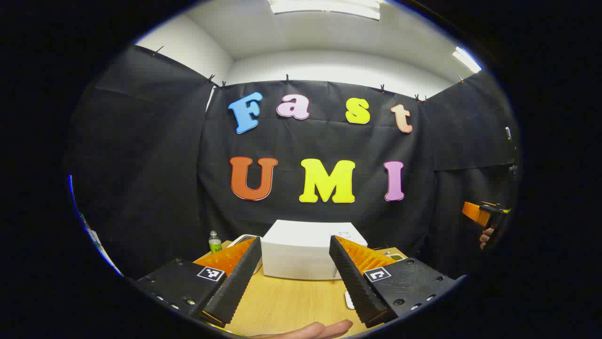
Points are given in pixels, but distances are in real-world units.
**The spot at pixel 267,197 is how far from the spot at pixel 176,216?**
62.4 cm

**Is the camera more than 120 cm away from the spot at pixel 198,112? Write 1 for yes and 0 for no.**
0

**Distance of the spot at pixel 294,112 from camera < 69 cm? Write 1 for yes and 0 for no.**
0

**In the actual world, the spot at pixel 181,143 is how far from the spot at pixel 294,112?**
78.0 cm

